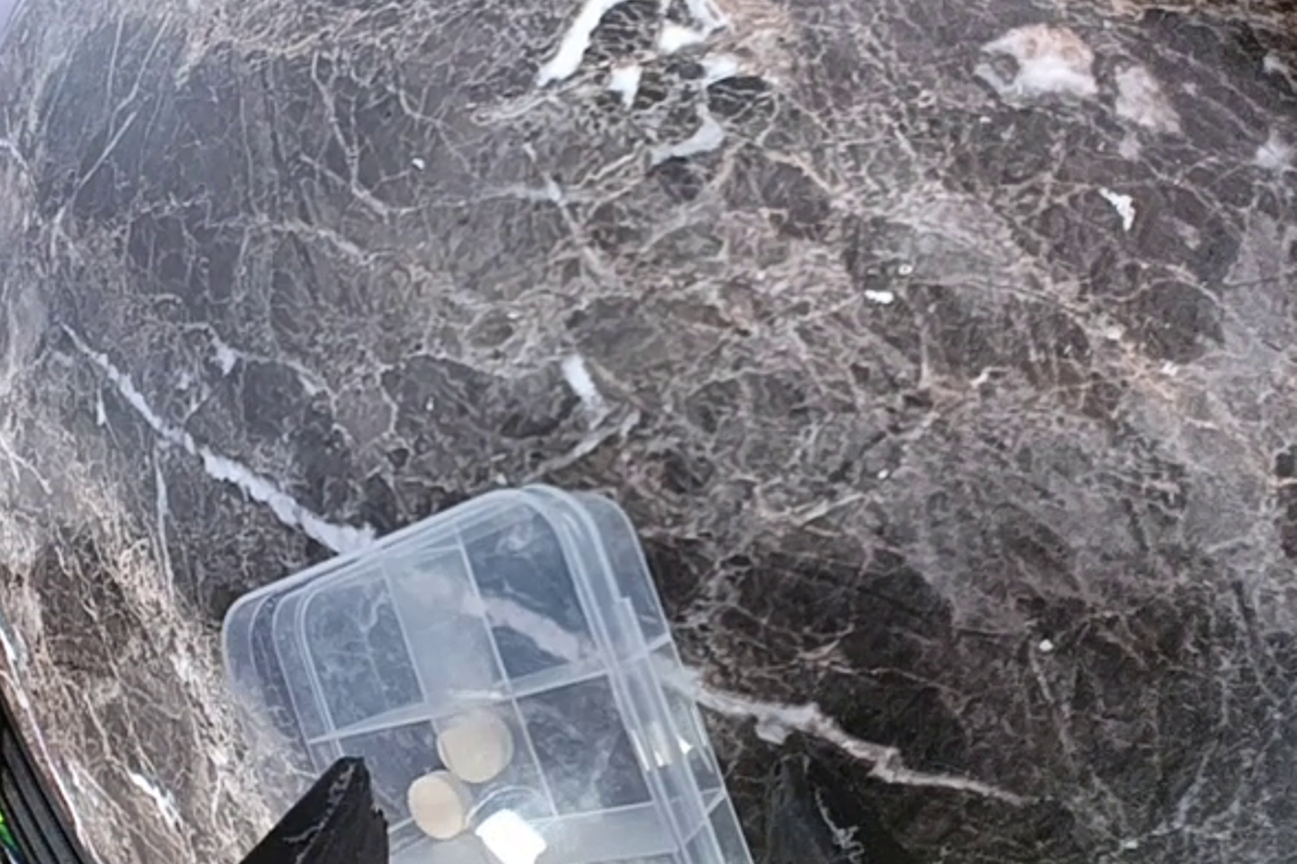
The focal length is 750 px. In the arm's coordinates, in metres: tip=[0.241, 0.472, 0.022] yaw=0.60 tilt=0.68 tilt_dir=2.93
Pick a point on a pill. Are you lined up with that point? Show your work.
Pill: at (440, 799)
Spot straight below the gripper: (627, 754)
Error right in the picture ≈ -0.038 m
Error up in the picture ≈ -0.018 m
Picture right, in the arm's axes = (cos(yaw), sin(yaw)) = (cos(0.60), sin(0.60)) = (0.825, 0.565)
Picture up, in the arm's axes = (-sin(yaw), cos(yaw)) = (-0.565, 0.825)
Move = error right · picture right + error up · picture up = -0.038 · (0.825, 0.565) + (-0.018) · (-0.565, 0.825) = (-0.021, -0.036) m
Goal = tip + move = (0.241, 0.472) + (-0.021, -0.036) = (0.220, 0.436) m
Length of the move = √((-0.021)² + (-0.036)²) = 0.042 m
Lined up (within 0.02 m)? 0.042 ≥ 0.02, so no
